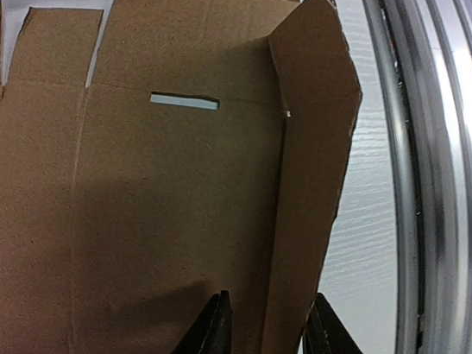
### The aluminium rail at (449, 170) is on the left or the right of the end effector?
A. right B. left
A. right

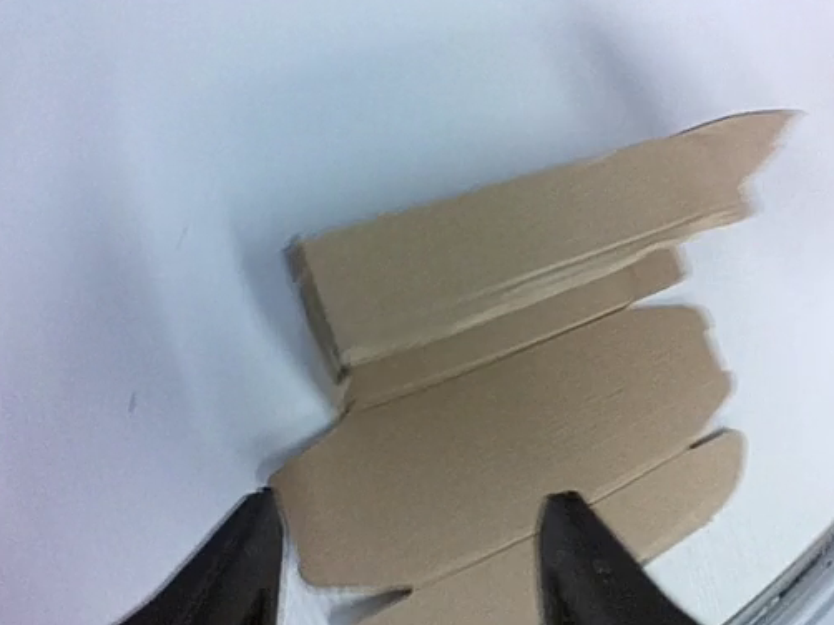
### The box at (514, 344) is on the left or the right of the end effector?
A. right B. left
A. right

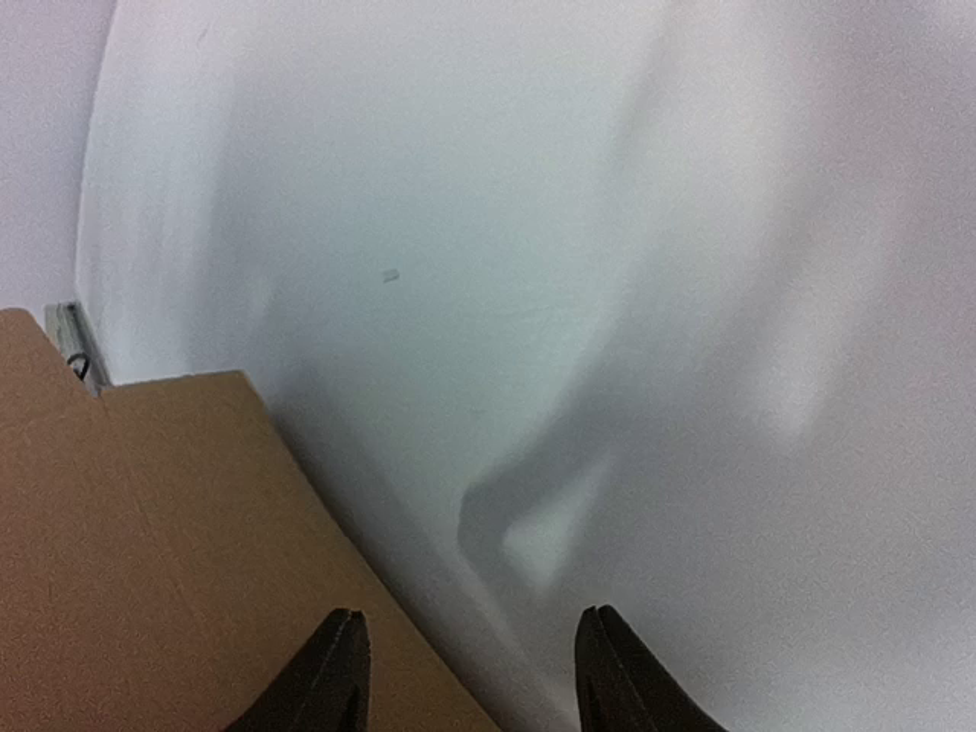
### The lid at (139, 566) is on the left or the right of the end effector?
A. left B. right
A. left

